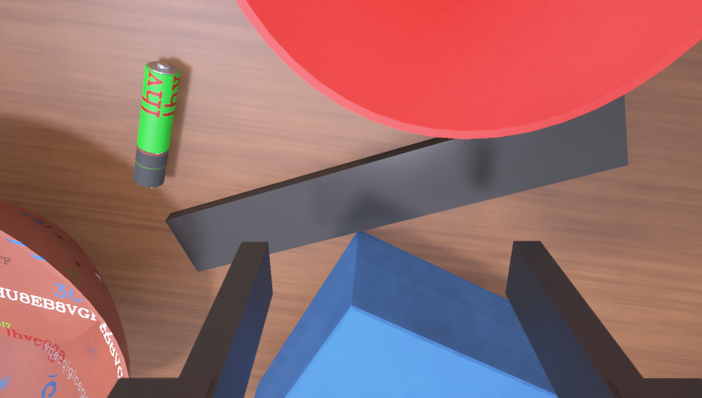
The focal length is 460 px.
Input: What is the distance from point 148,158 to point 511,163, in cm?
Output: 12.5 cm.
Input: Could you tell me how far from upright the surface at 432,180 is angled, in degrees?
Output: 90°.
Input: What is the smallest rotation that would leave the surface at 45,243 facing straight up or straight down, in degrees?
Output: 59°.
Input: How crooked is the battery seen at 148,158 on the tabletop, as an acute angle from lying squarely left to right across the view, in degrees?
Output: 71°.
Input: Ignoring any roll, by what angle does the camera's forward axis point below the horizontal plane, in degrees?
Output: 59°.
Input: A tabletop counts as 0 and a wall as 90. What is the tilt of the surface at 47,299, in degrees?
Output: 0°.
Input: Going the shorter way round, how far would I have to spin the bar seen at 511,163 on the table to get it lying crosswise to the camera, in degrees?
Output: 19°.
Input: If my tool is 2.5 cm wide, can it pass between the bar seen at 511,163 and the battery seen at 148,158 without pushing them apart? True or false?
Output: False.
